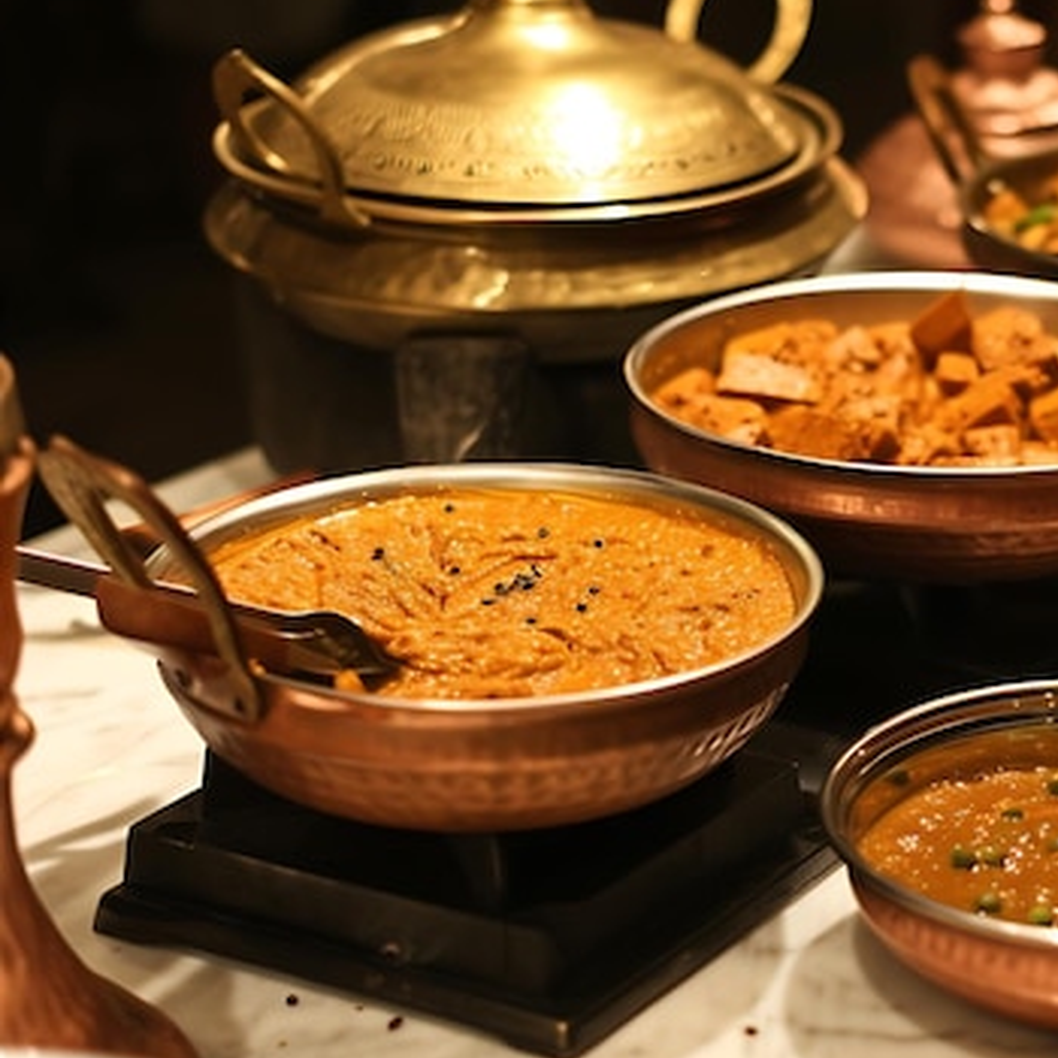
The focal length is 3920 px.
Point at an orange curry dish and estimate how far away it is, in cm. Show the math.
Pixel: (521, 587)
Endpoints: (219, 569), (793, 606)
Apparent size = √((793 - 219)² + (606 - 569)²) = 575 px
Physical size ≈ 22.4 cm
Depth = focal length × physical size / apparent size = 3920 × 22.4 / 575 = 152.7 cm
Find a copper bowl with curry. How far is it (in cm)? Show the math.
Pixel: (509, 639)
Endpoints: (164, 663), (811, 615)
Apparent size = √((811 - 164)² + (663 - 615)²) = 649 px
Physical size ≈ 24.7 cm
Depth = focal length × physical size / apparent size = 3920 × 24.7 / 649 = 149.2 cm
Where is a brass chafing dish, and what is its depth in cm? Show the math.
Pixel: (533, 158)
Endpoints: (207, 213), (835, 116)
Apparent size = √((835 - 207)² + (213 - 116)²) = 635 px
Physical size ≈ 29.5 cm
Depth = focal length × physical size / apparent size = 3920 × 29.5 / 635 = 182.1 cm
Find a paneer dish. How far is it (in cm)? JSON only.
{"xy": [938, 391], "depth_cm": 175.9}
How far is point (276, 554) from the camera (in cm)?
153.0
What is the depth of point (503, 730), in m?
1.404
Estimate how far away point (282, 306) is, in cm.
186.4
